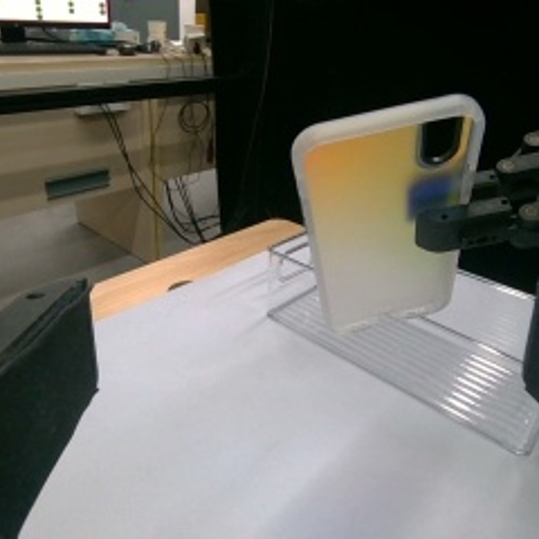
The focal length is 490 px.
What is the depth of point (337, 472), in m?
0.320
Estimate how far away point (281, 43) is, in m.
1.262
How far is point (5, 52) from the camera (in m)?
1.352
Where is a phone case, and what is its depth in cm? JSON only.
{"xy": [369, 176], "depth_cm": 20.1}
